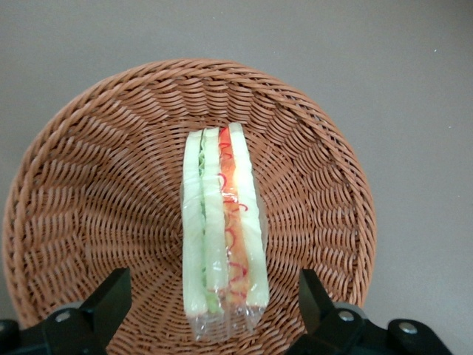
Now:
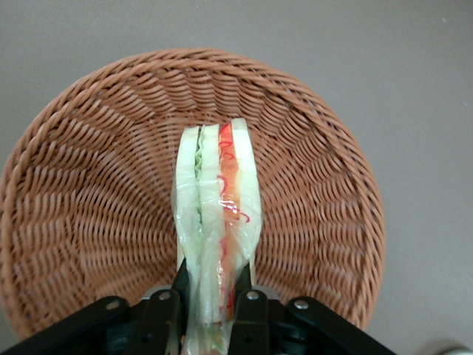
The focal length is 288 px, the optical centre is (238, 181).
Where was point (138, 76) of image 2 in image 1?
[159, 81]
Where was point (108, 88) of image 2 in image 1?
[129, 90]
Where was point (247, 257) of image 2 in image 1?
moved
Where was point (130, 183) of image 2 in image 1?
[140, 181]
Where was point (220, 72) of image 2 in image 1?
[237, 83]
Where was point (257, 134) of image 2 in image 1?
[263, 143]
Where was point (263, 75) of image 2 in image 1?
[276, 90]
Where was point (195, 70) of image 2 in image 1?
[213, 80]
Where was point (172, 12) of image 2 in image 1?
[190, 21]
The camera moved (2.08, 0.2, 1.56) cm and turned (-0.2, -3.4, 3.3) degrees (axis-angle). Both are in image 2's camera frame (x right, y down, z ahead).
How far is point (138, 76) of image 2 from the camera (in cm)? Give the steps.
Match in image 1: (159, 81)
Lens distortion: small
With the camera's turn undone = (159, 81) rotated by (0.2, 3.4, -3.3) degrees = (171, 86)
Parallax in x = 171 - 138 = 33 px
Pixels from centre = 171 - 238 = -67 px
Depth = (focal length * move right - pixels from centre * move ahead) / parallax = (288 * 2.08 - (-67) * 1.56) / 33 = (599.04 - (-104.52)) / 33 = 703.56 / 33 = 21.3 cm
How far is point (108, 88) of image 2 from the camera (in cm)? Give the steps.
Match in image 1: (129, 90)
Lens distortion: small
With the camera's turn undone = (129, 90) rotated by (0.2, 3.4, -3.3) degrees = (143, 97)
Parallax in x = 143 - 108 = 35 px
Pixels from centre = 143 - 238 = -95 px
Depth = (focal length * move right - pixels from centre * move ahead) / parallax = (288 * 2.08 - (-95) * 1.56) / 35 = (599.04 - (-148.2)) / 35 = 747.24 / 35 = 21.3 cm
